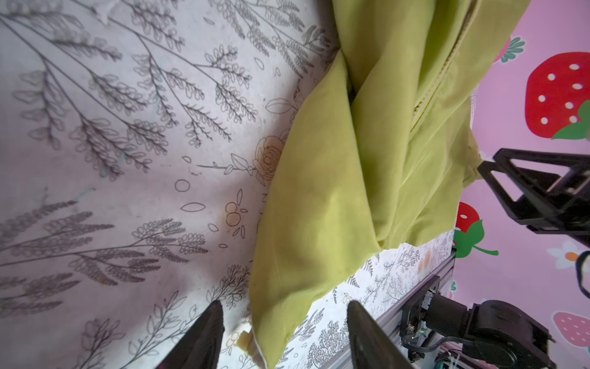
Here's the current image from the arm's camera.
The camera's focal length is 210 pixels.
Q: Is the fabric at (378, 164) inside 0.2 m of the manipulator's finger tips? Return a boolean.
A: true
Q: The zipper teeth at (470, 12) is the target. How far do I shift sideways and vertically to align?
A: right: 0.11 m, up: 0.12 m
Q: What's the approach-axis offset to the zipper teeth at (470, 12) from the fingertips?
A: roughly 0.10 m
